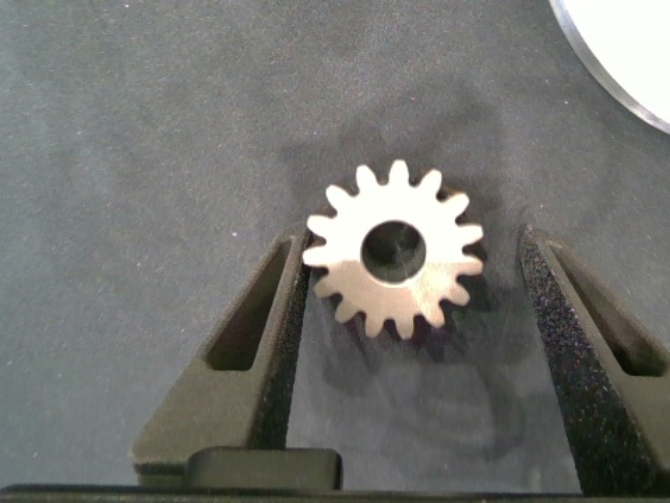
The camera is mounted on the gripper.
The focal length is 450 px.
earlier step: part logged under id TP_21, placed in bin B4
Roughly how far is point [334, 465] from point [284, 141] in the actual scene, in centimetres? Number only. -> 9.0
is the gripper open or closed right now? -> the gripper is open, with a gap between its fingers.
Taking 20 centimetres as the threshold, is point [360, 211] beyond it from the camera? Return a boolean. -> False
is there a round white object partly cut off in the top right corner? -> yes, part of a round white object shows in the top right corner.
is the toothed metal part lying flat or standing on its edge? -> lying flat
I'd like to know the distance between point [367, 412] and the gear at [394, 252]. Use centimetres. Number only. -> 5.5
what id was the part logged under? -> the part was logged under id TP_21.
